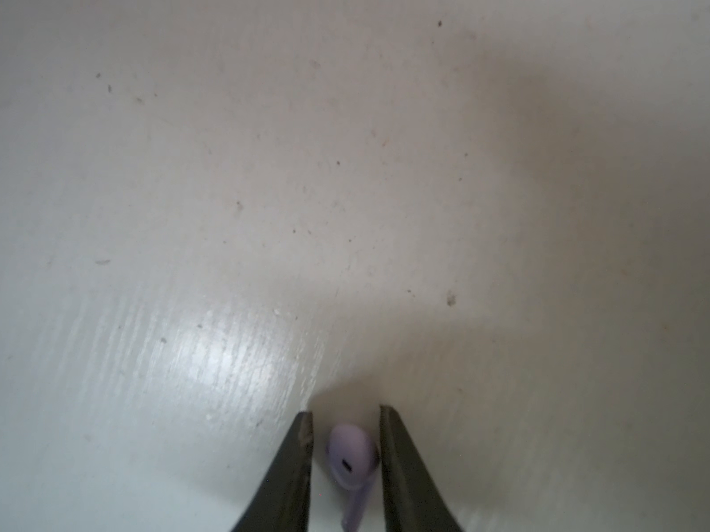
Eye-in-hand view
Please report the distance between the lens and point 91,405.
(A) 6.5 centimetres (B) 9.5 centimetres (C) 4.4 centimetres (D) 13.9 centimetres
B
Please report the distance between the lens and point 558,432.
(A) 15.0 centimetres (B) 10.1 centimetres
B
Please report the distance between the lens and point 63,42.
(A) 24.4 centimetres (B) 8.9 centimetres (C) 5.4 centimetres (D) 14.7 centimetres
B
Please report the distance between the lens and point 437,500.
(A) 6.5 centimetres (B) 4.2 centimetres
A
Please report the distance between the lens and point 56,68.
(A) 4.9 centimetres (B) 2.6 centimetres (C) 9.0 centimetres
C
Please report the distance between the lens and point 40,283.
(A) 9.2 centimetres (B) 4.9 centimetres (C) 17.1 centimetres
A
